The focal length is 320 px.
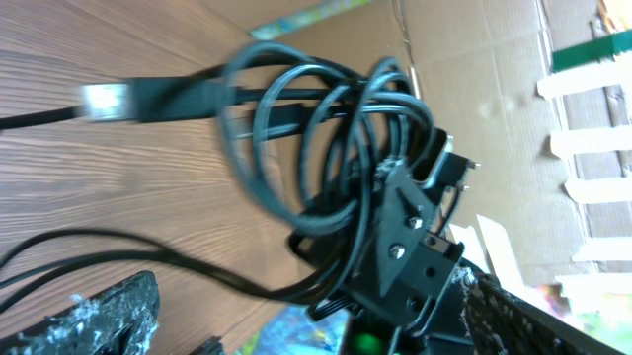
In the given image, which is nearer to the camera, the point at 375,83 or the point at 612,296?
the point at 375,83

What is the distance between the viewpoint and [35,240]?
1.246ft

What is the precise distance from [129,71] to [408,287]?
57.8 centimetres

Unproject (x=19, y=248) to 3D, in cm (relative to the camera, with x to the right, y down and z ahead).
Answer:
(-34.2, 8.1, 36.5)

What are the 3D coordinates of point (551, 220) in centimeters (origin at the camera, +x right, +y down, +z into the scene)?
(54.5, 9.9, 73.9)

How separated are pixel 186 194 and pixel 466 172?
531mm

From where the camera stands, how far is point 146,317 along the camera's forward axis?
0.287 ft

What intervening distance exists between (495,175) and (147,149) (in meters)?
0.762

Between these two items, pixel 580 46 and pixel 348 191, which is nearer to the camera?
pixel 348 191

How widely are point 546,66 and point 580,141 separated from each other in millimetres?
187

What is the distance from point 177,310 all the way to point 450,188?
20.19 inches

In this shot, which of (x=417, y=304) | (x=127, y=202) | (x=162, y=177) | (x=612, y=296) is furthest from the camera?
(x=612, y=296)

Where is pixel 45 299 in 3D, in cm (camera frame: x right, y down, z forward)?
(-32.3, 14.5, 37.8)

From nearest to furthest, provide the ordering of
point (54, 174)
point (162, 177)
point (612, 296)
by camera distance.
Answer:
point (54, 174)
point (162, 177)
point (612, 296)

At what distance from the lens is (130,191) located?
0.508 meters

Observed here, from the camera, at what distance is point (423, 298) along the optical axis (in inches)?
6.86

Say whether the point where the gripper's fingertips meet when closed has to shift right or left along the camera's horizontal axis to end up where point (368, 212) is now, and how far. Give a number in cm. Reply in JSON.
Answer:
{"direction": "right", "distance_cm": 2.4}

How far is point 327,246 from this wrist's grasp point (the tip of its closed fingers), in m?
0.078

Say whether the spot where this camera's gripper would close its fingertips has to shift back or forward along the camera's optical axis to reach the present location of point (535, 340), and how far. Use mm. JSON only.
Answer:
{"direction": "back", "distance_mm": 28}

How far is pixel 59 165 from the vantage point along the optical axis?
0.418 m

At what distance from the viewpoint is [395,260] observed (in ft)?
0.563

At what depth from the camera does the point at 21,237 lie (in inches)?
14.50

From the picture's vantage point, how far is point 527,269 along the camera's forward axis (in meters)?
0.760

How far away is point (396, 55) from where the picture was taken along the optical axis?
0.858m

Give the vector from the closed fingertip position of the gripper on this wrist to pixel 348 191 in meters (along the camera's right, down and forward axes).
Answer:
(0.014, -0.028, 0.045)

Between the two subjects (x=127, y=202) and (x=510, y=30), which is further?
(x=510, y=30)

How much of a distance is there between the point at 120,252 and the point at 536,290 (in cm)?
87.5
